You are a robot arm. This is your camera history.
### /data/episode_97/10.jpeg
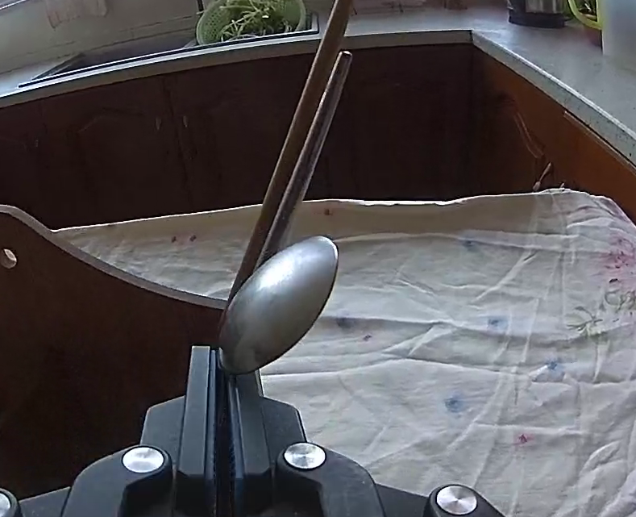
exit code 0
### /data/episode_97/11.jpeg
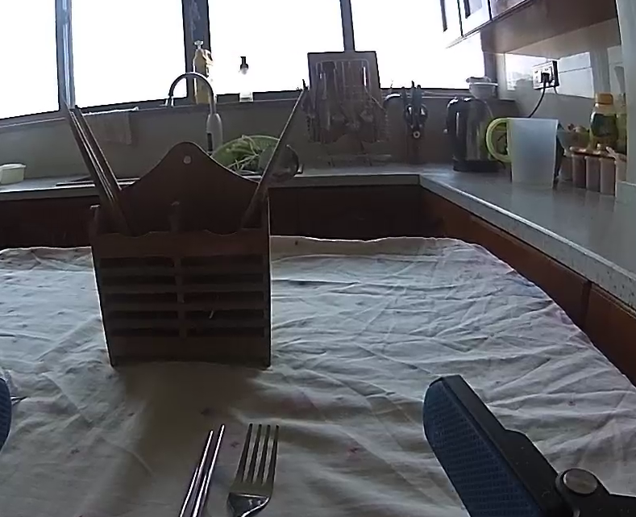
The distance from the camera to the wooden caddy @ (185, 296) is 39.2 cm.
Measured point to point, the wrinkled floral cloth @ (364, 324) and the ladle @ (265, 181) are 17.4 cm apart.
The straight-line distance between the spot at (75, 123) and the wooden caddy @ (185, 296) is 18.8 cm.
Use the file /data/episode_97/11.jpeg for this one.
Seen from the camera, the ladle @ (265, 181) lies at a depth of 41.6 cm.
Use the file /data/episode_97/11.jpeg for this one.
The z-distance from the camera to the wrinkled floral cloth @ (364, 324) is 48.7 cm.
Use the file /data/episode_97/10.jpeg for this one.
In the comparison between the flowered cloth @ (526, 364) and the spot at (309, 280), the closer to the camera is the spot at (309, 280).
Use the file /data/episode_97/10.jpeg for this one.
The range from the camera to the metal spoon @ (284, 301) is 10.5 cm.
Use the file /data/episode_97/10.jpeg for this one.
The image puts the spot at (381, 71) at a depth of 104.0 cm.
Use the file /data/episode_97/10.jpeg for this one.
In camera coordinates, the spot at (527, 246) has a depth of 38.6 cm.
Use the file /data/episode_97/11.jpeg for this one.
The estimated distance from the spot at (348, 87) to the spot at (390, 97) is 15.6 cm.
